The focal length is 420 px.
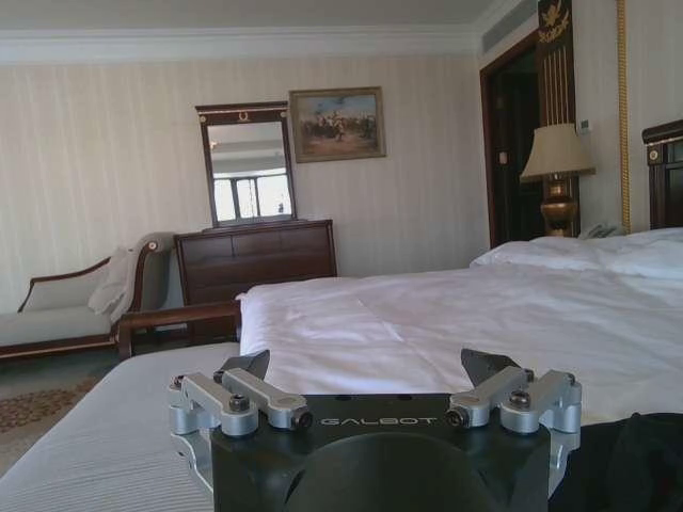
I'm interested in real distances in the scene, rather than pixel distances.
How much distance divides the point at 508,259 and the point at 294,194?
215.9 centimetres

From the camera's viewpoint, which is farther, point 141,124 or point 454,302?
point 141,124

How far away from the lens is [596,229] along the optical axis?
238.7 centimetres

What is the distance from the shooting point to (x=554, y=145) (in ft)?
8.261

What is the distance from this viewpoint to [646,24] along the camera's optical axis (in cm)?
219.9

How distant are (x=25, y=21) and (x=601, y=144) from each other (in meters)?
3.997

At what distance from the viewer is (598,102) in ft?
8.355

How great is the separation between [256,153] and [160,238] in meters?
1.138

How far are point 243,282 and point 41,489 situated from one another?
2413 mm

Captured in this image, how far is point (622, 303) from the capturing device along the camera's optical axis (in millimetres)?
948

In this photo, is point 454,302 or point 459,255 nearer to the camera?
point 454,302

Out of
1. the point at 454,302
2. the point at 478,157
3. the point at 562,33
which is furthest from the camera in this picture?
the point at 478,157

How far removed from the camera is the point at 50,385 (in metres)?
2.551

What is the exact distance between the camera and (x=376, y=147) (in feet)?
12.194

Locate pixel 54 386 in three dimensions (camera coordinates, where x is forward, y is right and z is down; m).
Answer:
(2.521, -1.747, 0.757)

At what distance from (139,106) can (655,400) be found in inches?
148.22

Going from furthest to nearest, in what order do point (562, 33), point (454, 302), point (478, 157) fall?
1. point (478, 157)
2. point (562, 33)
3. point (454, 302)

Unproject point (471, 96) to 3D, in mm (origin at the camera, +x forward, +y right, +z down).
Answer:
(3849, 1169, -1517)

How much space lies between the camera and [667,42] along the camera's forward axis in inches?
82.73

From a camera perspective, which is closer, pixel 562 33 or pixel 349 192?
pixel 562 33

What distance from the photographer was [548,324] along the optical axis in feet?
2.763

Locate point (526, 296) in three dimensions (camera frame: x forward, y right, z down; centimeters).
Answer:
(107.9, 47.0, 8.9)

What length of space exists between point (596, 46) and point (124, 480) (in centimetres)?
310.9
